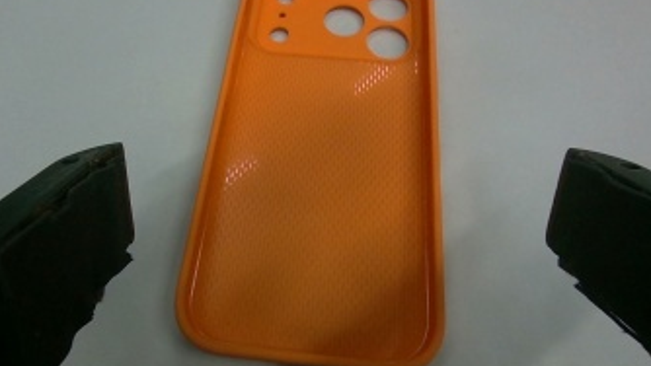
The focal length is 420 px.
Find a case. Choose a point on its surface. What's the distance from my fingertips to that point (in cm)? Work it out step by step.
Where the fingertips would meet: at (336, 174), depth ≈ 11.4 cm
Case: at (326, 176), depth ≈ 14.4 cm
Ahead = object depth - fingertip depth = 14.4 - 11.4 = 3.0 cm
Right of the fingertips ≈ -0.1 cm
Down from the fingertips ≈ 0.3 cm
Distance = sqrt(ahead^2 + right^2 + down^2) = sqrt(3.0^2 + (-0.1)^2 + 0.3^2) = 3.0 cm
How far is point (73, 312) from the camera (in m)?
0.07
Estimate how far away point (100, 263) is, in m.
0.07
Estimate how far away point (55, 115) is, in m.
0.16
